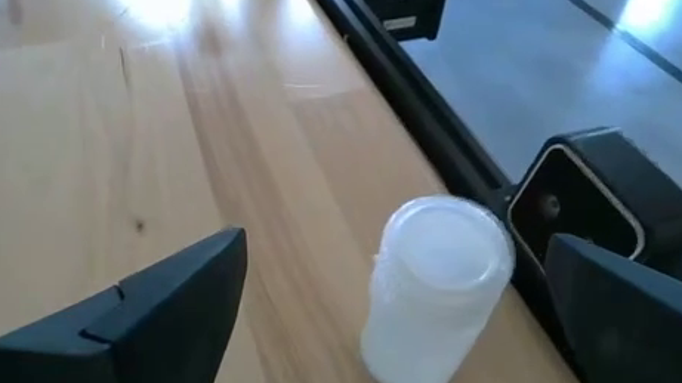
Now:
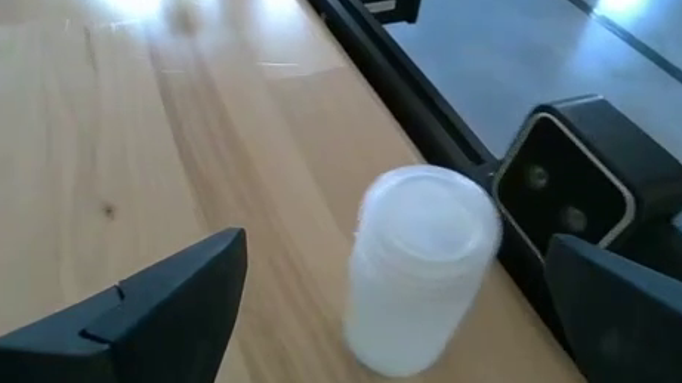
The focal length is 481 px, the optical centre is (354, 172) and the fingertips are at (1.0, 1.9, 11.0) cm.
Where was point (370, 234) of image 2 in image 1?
[390, 263]
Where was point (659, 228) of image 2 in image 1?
[668, 262]
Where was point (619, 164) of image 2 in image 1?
[629, 199]
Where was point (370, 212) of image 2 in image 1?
[390, 239]
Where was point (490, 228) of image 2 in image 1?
[504, 257]
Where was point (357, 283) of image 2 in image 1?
[375, 306]
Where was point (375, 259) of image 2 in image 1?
[393, 286]
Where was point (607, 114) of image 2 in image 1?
[619, 148]
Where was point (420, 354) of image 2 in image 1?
[435, 374]
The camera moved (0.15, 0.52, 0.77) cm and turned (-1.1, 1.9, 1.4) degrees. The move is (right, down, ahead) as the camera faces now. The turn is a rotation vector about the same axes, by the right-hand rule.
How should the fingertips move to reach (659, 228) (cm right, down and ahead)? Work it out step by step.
Same point in image 1: (668, 262)
Lens distortion: small
Corrected for the turn = (668, 262) rotated by (1.1, -1.9, -1.4) degrees = (647, 243)
Shift in y = 243 - 228 = 15 px
Pixels from centre = 243 - 172 = 71 px
Depth = (focal length · move down - pixels from centre · move ahead) / shift = (481 · 0.52 - 71 · 0.77) / 15 = (250.12 - 54.67) / 15 = 195.45 / 15 = 13.0 cm
Right of the camera = (x - centre x) · depth / focal length = (659 - 354) · 13.0 / 481 = 8.2 cm
Down from the camera = (y - centre y) · depth / focal length = (228 - 172) · 13.0 / 481 = 1.5 cm
Offset = (right, down, depth) - fingertips = (8.2, 1.5, 13.0) - (1.0, 1.9, 11.0) = (7.2, -0.4, 2.0) cm
Would closing now pinch that exact spot? no
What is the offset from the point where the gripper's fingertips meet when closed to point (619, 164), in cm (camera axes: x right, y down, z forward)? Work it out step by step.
Same point in image 1: (629, 199)
Lens distortion: small
Corrected for the turn = (629, 199) rotated by (1.1, -1.9, -1.4) degrees = (608, 183)
Shift in y = 183 - 164 = 19 px
Pixels from centre = 183 - 172 = 11 px
Depth = (focal length · move down - pixels from centre · move ahead) / shift = (481 · 0.52 - 11 · 0.77) / 19 = (250.12 - 8.47) / 19 = 241.65 / 19 = 12.7 cm
Right of the camera = (x - centre x) · depth / focal length = (619 - 354) · 12.7 / 481 = 7.0 cm
Down from the camera = (y - centre y) · depth / focal length = (164 - 172) · 12.7 / 481 = -0.2 cm
Offset = (right, down, depth) - fingertips = (7.0, -0.2, 12.7) - (1.0, 1.9, 11.0) = (6.0, -2.1, 1.7) cm
Would closing now pinch that exact spot? no
